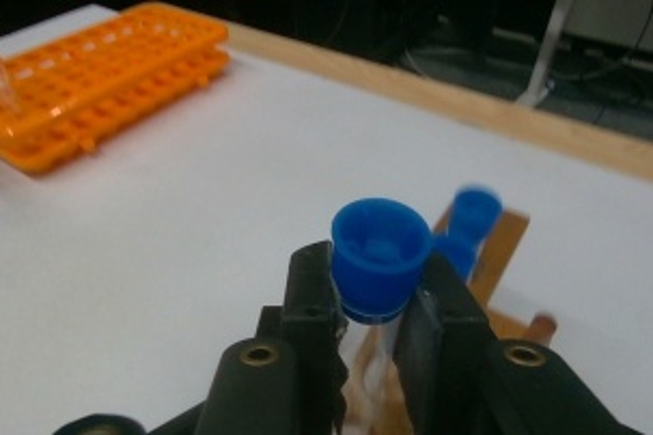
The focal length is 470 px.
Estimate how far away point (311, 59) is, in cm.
56.4
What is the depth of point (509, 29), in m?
1.98
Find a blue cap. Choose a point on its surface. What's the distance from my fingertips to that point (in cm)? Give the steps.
Where the fingertips would meet: pixel (355, 284), depth ≈ 11.2 cm
Blue cap: pixel (380, 231), depth ≈ 8.9 cm
Ahead = object depth − fingertip depth = 8.9 − 11.2 = -2.3 cm
Right of the fingertips ≈ 0.3 cm
Down from the fingertips ≈ -1.1 cm
Distance = √(ahead² + right² + down²) = √((-2.3)² + 0.3² + (-1.1)²) = 2.6 cm
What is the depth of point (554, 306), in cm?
28.1
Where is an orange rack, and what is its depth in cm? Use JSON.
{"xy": [104, 74], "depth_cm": 40.6}
